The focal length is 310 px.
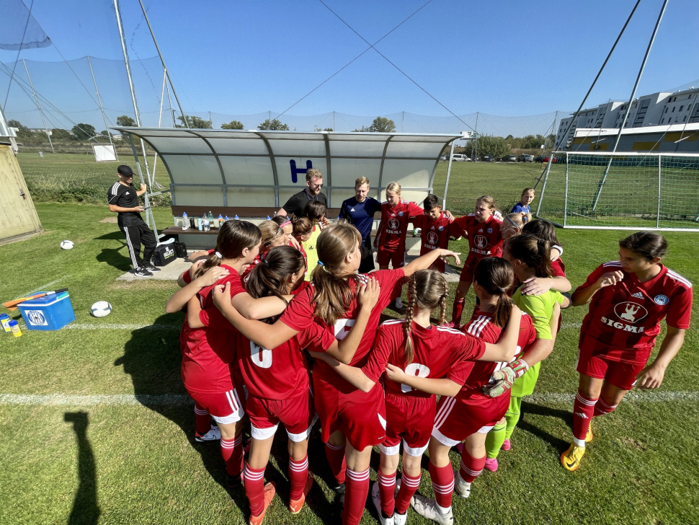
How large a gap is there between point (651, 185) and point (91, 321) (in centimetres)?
2410

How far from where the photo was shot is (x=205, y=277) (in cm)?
183

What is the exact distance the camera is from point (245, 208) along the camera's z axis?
28.1 ft

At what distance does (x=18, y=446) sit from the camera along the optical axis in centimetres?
269

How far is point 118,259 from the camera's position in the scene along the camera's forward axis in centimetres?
723

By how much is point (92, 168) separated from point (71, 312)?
21.0 m

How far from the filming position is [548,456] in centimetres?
264

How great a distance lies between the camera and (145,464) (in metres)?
2.51

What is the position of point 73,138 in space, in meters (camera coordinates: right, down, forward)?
(-20.95, -9.39, 23.75)

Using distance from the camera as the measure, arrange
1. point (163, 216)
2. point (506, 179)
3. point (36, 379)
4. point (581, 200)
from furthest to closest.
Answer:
1. point (506, 179)
2. point (581, 200)
3. point (163, 216)
4. point (36, 379)

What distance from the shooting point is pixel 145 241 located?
6402 mm

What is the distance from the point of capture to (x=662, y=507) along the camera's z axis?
2.26 m

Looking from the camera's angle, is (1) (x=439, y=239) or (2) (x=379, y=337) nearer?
(2) (x=379, y=337)

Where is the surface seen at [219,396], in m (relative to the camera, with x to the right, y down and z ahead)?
(-0.88, 0.91, 2.12)

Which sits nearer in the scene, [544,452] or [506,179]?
[544,452]

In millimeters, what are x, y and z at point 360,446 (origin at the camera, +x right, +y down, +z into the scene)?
(64, 1057, 1794)

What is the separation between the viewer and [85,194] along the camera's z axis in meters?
13.6

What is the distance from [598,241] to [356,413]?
10.6 meters

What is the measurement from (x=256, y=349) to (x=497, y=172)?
1258 inches

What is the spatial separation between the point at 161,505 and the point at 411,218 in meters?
4.39

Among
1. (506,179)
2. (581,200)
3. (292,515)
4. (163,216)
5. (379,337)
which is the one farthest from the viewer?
(506,179)

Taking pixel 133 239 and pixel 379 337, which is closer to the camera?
pixel 379 337

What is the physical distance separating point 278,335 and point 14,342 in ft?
15.9
